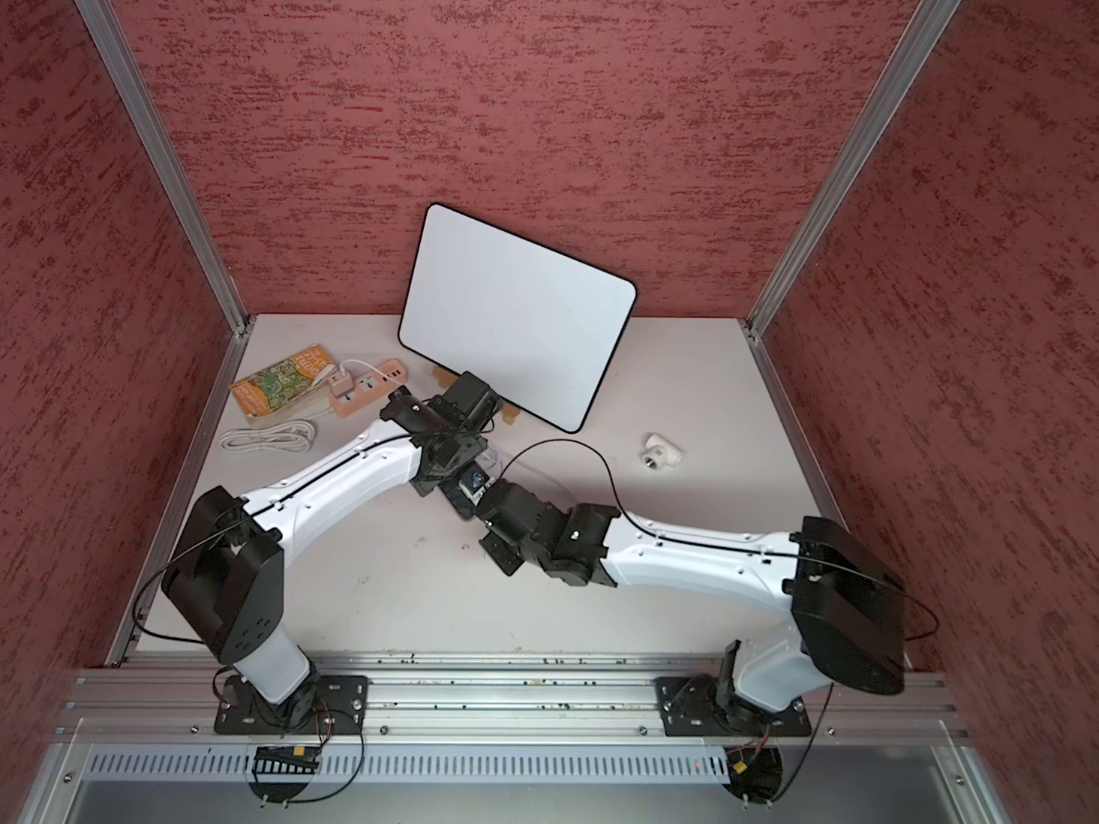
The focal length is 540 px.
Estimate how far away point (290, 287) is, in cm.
119.7
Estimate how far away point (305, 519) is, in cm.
47.2
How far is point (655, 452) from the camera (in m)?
0.979
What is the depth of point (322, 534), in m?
0.510
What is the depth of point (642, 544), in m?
0.543
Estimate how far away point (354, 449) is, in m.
0.542
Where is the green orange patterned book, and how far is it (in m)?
(298, 386), 1.076 m
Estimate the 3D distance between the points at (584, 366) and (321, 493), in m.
0.547
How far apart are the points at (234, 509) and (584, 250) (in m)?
0.873
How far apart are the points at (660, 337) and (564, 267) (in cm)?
44.6
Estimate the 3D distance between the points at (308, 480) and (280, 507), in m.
0.038
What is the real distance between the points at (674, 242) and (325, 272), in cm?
73.5
